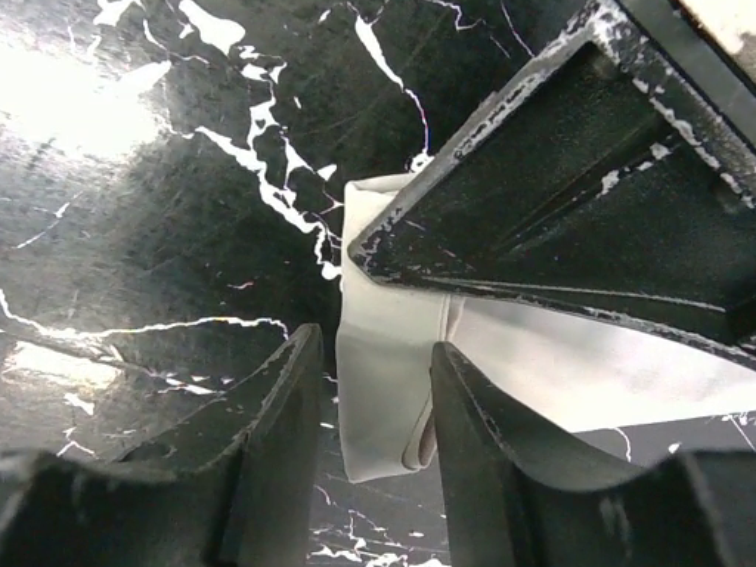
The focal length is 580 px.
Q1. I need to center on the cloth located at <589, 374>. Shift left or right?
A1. I'd say right.

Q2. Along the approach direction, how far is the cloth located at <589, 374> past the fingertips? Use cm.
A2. Approx. 1.2 cm.

